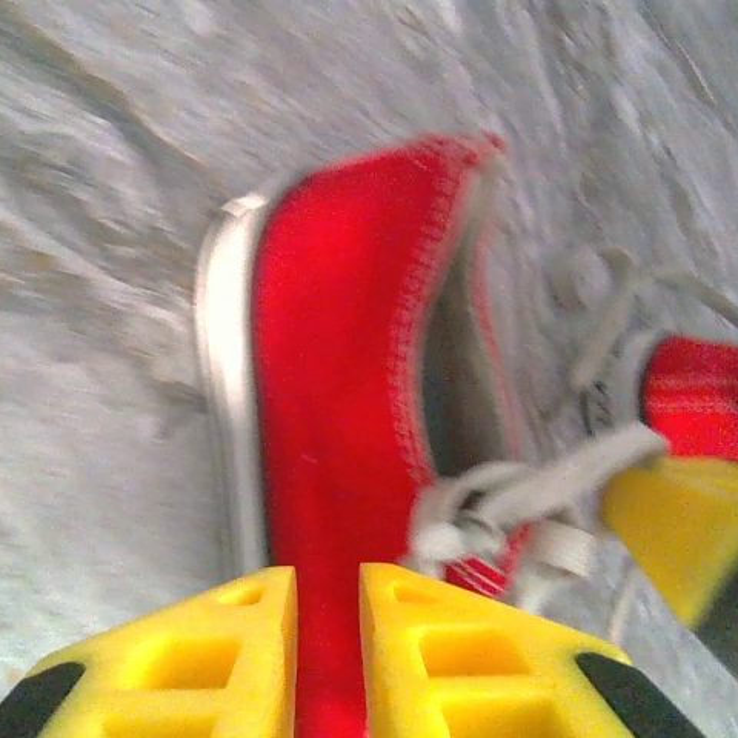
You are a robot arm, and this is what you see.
[request] Question for the scene: gripper goes 7.2 centimetres ahead in its facing direction — is the shoe seen at (x=718, y=400) still beyond it?
[reply] Yes.
[request] How far does the shoe seen at (x=718, y=400) sit to either side of the jaws in centimeters? Tell me briefly.
[reply] Probably 16.2 centimetres right.
